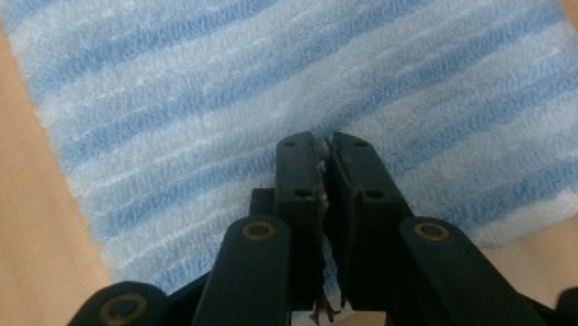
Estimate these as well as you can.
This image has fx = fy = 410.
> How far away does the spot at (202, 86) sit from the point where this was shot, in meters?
0.119
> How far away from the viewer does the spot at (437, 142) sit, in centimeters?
12.2
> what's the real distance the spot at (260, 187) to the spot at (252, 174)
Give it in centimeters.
0.7
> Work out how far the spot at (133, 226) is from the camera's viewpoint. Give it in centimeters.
11.5
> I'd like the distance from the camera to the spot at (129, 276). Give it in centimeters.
11.4
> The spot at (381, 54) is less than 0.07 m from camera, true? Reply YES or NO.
NO
